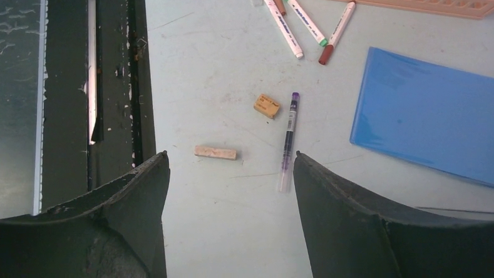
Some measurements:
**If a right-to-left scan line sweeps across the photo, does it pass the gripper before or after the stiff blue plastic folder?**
after

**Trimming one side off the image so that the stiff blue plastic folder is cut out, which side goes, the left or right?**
right

